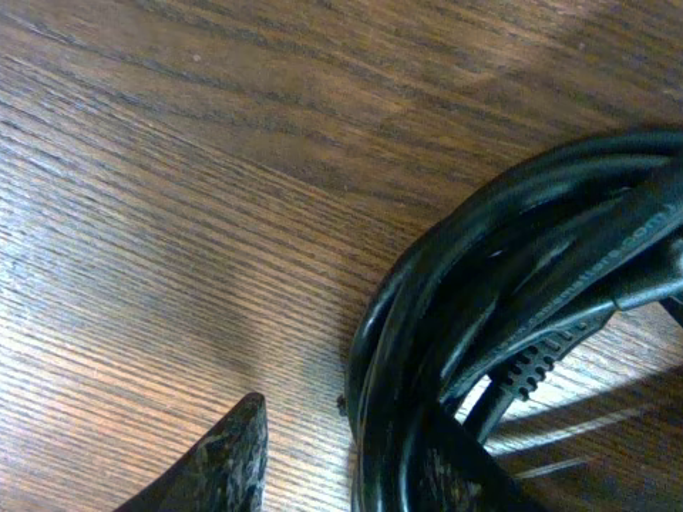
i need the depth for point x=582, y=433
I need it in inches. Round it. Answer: The camera is 4 inches from point x=582, y=433.
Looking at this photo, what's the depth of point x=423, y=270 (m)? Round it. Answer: The depth is 0.09 metres.
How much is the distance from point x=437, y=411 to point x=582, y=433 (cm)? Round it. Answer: Approximately 5 centimetres.
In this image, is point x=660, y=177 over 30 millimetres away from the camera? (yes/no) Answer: yes
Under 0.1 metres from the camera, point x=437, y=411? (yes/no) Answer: yes
